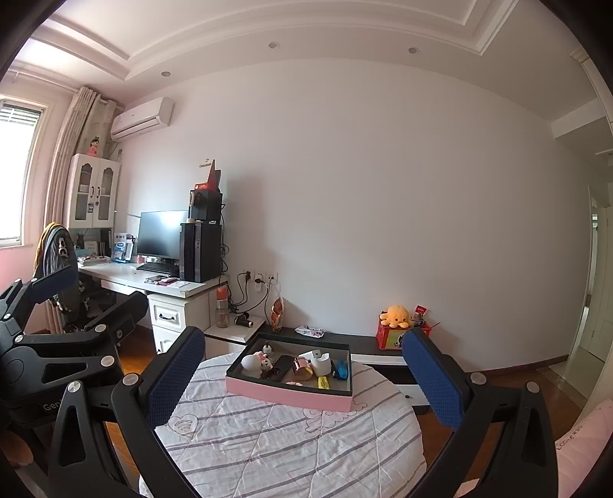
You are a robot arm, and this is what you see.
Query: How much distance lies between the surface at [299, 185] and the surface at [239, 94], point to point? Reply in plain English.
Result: The direct distance between the surface at [299, 185] and the surface at [239, 94] works out to 101.4 centimetres.
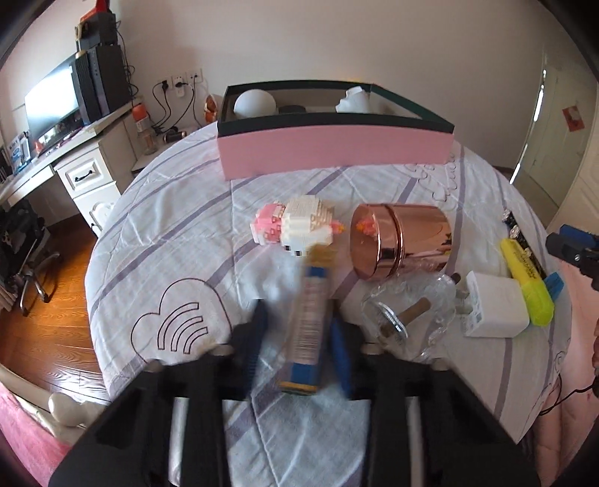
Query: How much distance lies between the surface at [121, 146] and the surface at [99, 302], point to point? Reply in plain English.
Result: The direct distance between the surface at [121, 146] and the surface at [99, 302] works out to 100.8 centimetres.
